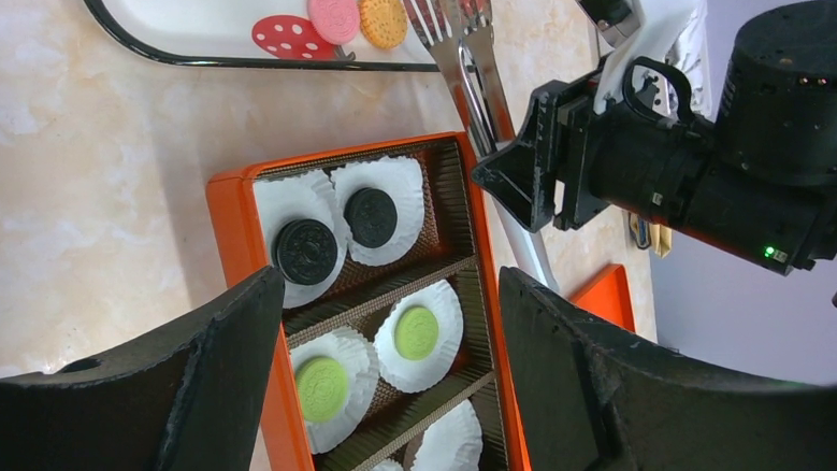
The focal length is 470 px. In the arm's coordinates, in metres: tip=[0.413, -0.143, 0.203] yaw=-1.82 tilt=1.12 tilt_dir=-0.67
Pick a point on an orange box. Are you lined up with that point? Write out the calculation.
Orange box: at (231, 195)
Where the gripper would land, going straight down: (200, 269)
Gap right in the image: about 0.004 m
Gap up in the image: about 0.043 m
Image right, in the arm's axes = (cos(yaw), sin(yaw)) = (cos(-1.82), sin(-1.82)) = (-0.247, -0.969)
Image up, in the arm's axes = (-sin(yaw), cos(yaw)) = (0.969, -0.247)
Move = gap right * image right + gap up * image up = 0.004 * (-0.247, -0.969) + 0.043 * (0.969, -0.247) = (0.041, -0.014) m
Goal = tip + move = (0.413, -0.143) + (0.041, -0.014) = (0.454, -0.157) m
Length of the move = sqrt(0.041^2 + (-0.014)^2) = 0.043 m
Lined up (within 0.02 m)? 0.043 >= 0.02, so no
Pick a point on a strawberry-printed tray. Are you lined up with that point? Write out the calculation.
Strawberry-printed tray: at (186, 11)
Where the gripper would land, going straight down: (200, 269)
Gap right in the image: about -0.019 m
Gap up in the image: about 0.158 m
Image right, in the arm's axes = (cos(yaw), sin(yaw)) = (cos(-1.82), sin(-1.82)) = (-0.247, -0.969)
Image up, in the arm's axes = (-sin(yaw), cos(yaw)) = (0.969, -0.247)
Move = gap right * image right + gap up * image up = -0.019 * (-0.247, -0.969) + 0.158 * (0.969, -0.247) = (0.158, -0.021) m
Goal = tip + move = (0.413, -0.143) + (0.158, -0.021) = (0.571, -0.164) m
Length of the move = sqrt(0.158^2 + (-0.021)^2) = 0.159 m
Lined up (within 0.02 m)? 0.159 >= 0.02, so no
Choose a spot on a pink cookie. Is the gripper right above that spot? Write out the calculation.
Pink cookie: at (332, 3)
Where the gripper would land, going straight down: (200, 269)
Gap right in the image: about 0.084 m
Gap up in the image: about 0.199 m
Image right, in the arm's axes = (cos(yaw), sin(yaw)) = (cos(-1.82), sin(-1.82)) = (-0.247, -0.969)
Image up, in the arm's axes = (-sin(yaw), cos(yaw)) = (0.969, -0.247)
Move = gap right * image right + gap up * image up = 0.084 * (-0.247, -0.969) + 0.199 * (0.969, -0.247) = (0.172, -0.131) m
Goal = tip + move = (0.413, -0.143) + (0.172, -0.131) = (0.585, -0.274) m
Length of the move = sqrt(0.172^2 + (-0.131)^2) = 0.216 m
Lined up (within 0.02 m)? 0.216 >= 0.02, so no
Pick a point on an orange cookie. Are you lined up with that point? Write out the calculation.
Orange cookie: at (383, 14)
Where the gripper would land, going straight down: (200, 269)
Gap right in the image: about 0.130 m
Gap up in the image: about 0.205 m
Image right, in the arm's axes = (cos(yaw), sin(yaw)) = (cos(-1.82), sin(-1.82)) = (-0.247, -0.969)
Image up, in the arm's axes = (-sin(yaw), cos(yaw)) = (0.969, -0.247)
Move = gap right * image right + gap up * image up = 0.130 * (-0.247, -0.969) + 0.205 * (0.969, -0.247) = (0.167, -0.177) m
Goal = tip + move = (0.413, -0.143) + (0.167, -0.177) = (0.580, -0.320) m
Length of the move = sqrt(0.167^2 + (-0.177)^2) = 0.243 m
Lined up (within 0.02 m)? 0.243 >= 0.02, so no
